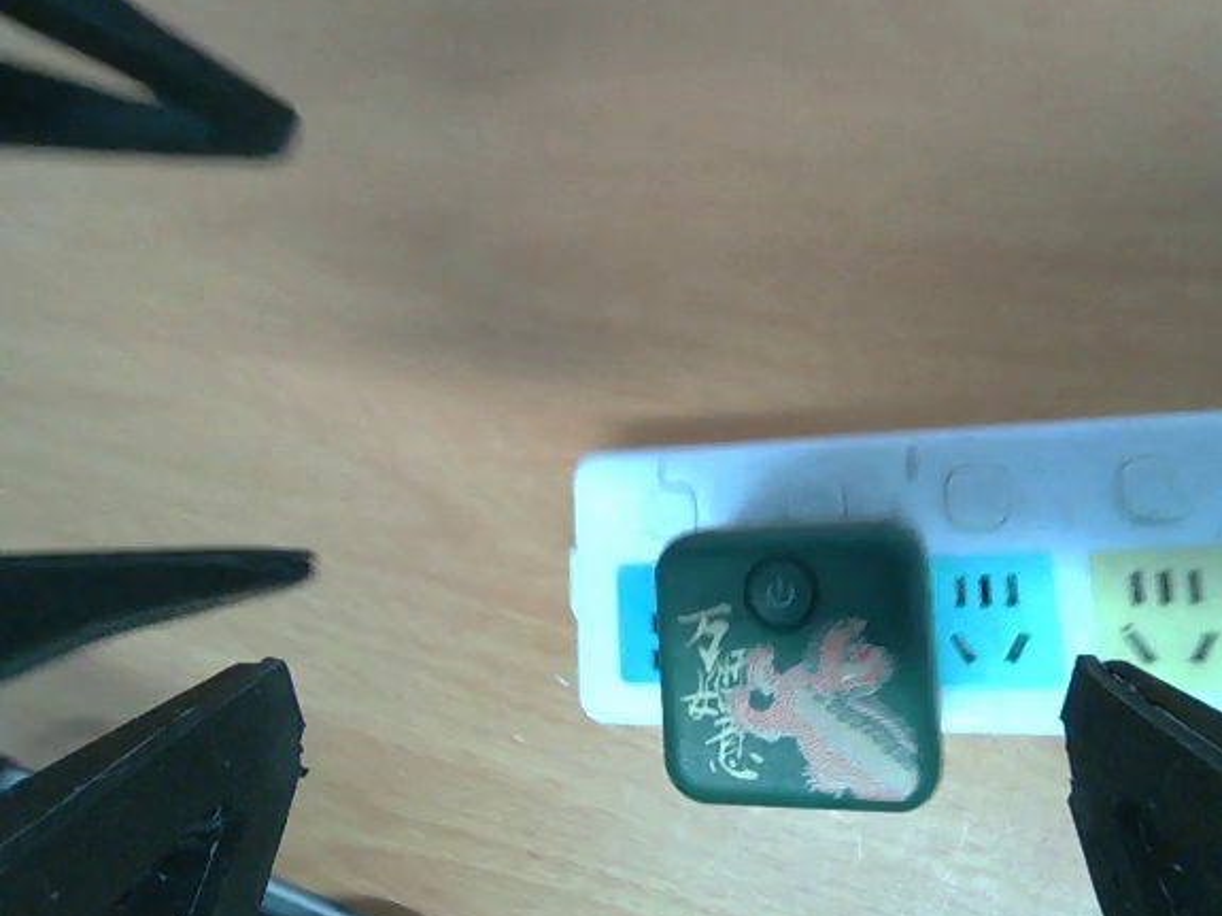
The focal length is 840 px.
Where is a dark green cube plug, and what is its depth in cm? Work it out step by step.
Location: (798, 664)
Edges: (788, 526), (807, 806)
Size in the image = sqrt((807 - 788)**2 + (806 - 526)**2) = 281 px
Real size ~ 5.5 cm
Depth = focal length * real size / size in the image = 840 * 5.5 / 281 = 16.4 cm
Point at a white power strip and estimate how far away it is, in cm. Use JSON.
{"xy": [1159, 487], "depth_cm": 20.4}
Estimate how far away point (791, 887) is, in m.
0.246
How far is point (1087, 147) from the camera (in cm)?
24.7
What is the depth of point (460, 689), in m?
0.286
